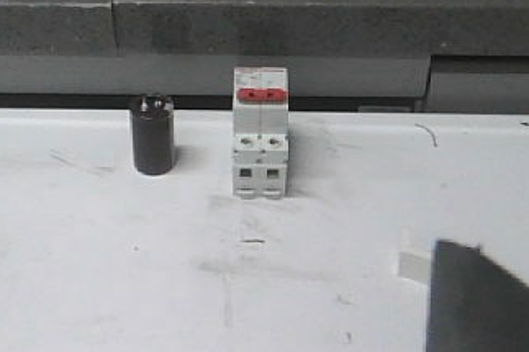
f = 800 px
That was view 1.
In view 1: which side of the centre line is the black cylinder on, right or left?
left
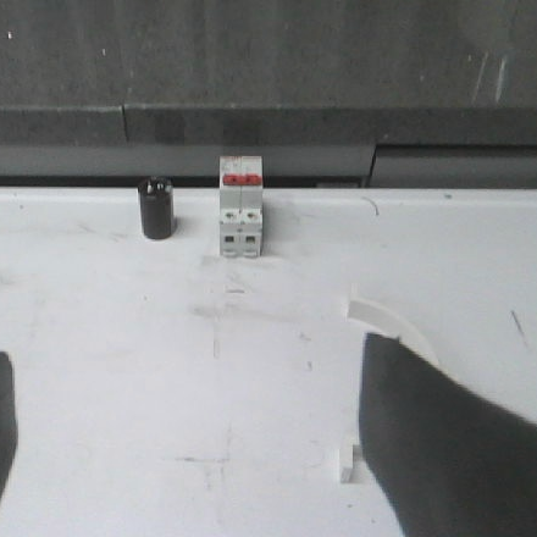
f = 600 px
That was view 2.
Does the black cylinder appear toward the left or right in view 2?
left
